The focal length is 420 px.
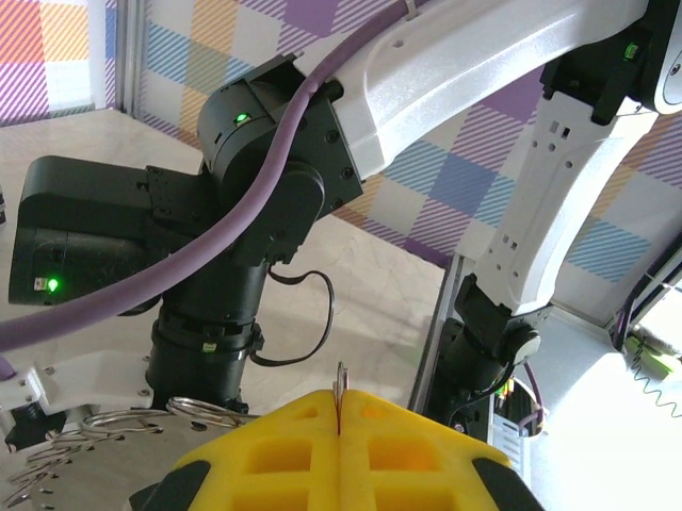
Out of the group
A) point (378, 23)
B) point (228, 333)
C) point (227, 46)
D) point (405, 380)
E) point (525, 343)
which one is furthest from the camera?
point (227, 46)

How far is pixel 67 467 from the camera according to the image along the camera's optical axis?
0.20 metres

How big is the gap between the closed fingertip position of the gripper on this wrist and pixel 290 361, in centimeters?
35.0

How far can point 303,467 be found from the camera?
72 mm

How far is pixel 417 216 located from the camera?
2.563ft

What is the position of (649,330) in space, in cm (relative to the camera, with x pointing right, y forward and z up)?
(52.3, 68.8, -12.3)

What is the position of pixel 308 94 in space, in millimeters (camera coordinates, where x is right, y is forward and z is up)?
(-12, 181, 71)

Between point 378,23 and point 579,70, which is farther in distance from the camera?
point 579,70

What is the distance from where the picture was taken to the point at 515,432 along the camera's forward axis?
47.0cm

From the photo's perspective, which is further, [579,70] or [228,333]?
[579,70]

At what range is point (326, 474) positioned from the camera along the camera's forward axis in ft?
0.20

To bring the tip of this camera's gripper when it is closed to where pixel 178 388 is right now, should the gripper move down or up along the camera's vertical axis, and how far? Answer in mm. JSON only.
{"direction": "down", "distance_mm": 39}

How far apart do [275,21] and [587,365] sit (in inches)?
29.58

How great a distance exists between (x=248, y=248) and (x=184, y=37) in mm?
763

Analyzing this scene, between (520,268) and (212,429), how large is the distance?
11.44 inches

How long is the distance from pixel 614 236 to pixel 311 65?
2.165 feet

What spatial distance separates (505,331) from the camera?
0.41 meters

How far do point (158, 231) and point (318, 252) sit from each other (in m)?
0.45

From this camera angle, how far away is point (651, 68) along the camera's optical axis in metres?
0.24

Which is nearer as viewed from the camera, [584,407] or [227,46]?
[584,407]

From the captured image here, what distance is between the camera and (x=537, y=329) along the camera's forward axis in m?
0.42

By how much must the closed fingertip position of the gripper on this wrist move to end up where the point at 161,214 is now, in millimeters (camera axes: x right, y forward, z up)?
(-79, 96, 54)

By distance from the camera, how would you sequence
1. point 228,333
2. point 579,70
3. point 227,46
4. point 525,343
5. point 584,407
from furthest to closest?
1. point 227,46
2. point 584,407
3. point 525,343
4. point 579,70
5. point 228,333

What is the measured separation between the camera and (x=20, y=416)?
0.22m

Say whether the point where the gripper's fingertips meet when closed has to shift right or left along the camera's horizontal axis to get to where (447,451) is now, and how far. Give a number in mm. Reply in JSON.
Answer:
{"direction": "right", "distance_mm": 17}

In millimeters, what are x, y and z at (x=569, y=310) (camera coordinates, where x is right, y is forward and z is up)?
(412, 729, -94)

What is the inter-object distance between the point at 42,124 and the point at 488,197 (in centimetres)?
76.1
